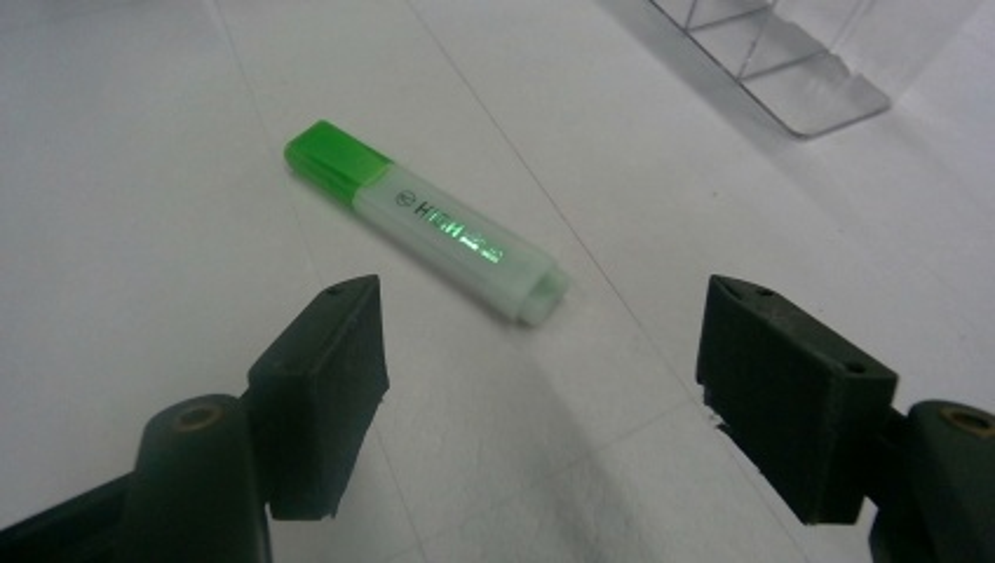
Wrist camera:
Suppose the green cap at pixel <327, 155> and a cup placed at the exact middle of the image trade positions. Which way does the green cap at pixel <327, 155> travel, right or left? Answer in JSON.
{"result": "right"}
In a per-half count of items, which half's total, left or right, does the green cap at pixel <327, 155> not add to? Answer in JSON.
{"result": "right"}
